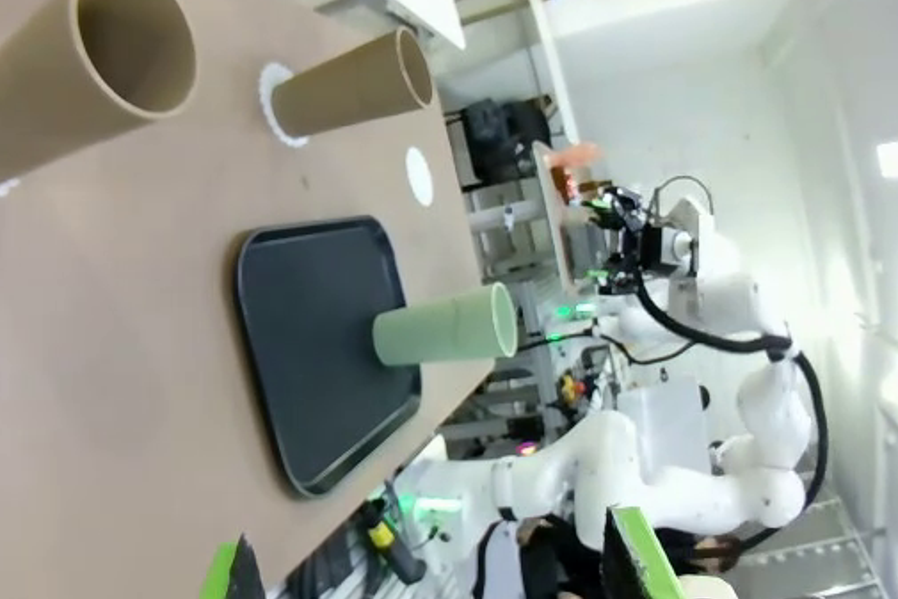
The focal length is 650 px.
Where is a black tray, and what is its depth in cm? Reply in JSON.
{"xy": [313, 281], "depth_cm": 68.1}
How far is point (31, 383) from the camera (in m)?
0.353
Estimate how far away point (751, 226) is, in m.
4.331
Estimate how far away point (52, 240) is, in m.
0.385
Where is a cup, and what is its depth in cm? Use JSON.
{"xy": [68, 100], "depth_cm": 25.5}
